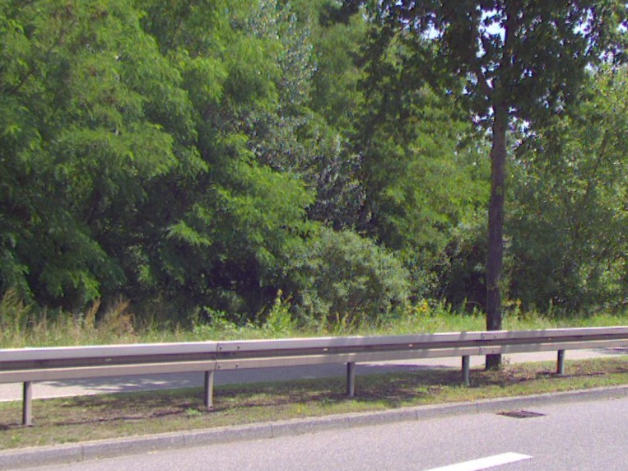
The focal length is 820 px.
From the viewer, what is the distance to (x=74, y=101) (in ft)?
44.7

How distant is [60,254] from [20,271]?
1.36m

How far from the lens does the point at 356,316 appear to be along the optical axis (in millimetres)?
19374

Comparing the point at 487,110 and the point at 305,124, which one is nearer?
the point at 487,110

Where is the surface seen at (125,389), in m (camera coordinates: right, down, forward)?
(-2.34, 1.85, 9.98)

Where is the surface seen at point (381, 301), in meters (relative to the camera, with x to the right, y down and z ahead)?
(1.57, 1.50, 19.14)

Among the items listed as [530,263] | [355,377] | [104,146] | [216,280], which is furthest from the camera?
[530,263]

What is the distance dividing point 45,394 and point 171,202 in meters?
13.0

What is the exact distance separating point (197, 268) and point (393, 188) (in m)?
6.04

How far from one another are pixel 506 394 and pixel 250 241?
32.8 ft

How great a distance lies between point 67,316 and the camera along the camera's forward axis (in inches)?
612

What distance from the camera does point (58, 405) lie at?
885cm

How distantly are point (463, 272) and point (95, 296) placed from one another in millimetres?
10935

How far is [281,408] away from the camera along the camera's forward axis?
8866 millimetres

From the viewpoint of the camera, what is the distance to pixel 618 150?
81.6ft

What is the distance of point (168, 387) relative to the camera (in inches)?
406

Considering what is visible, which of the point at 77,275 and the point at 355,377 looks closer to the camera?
the point at 355,377

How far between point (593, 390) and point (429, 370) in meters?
2.36

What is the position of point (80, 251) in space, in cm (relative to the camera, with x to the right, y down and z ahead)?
(-444, 29, 1536)

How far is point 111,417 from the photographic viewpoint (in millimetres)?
8073

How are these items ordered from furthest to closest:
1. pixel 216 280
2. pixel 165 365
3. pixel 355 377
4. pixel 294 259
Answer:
pixel 216 280 > pixel 294 259 > pixel 355 377 > pixel 165 365

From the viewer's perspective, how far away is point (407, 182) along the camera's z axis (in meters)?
23.0

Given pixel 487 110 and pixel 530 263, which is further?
pixel 530 263
